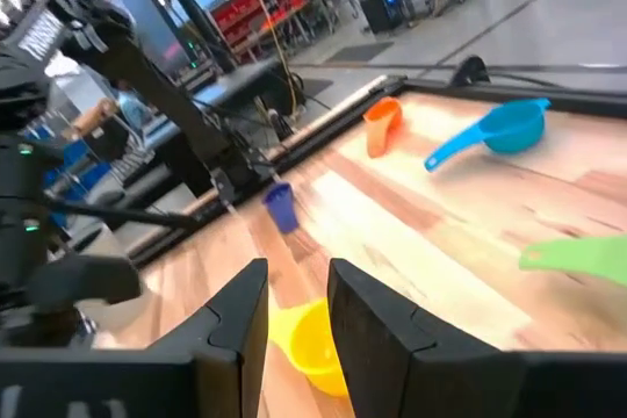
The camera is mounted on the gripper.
Which direction and how far sideways to align the fingertips with the light blue handle @ x=471, y=137 (inches)?
=> right: 9.1
If we only count the gripper's forward direction, how far is the light blue handle @ x=471, y=137 from the fingertips (inches)? Just the number.
=> 13.6
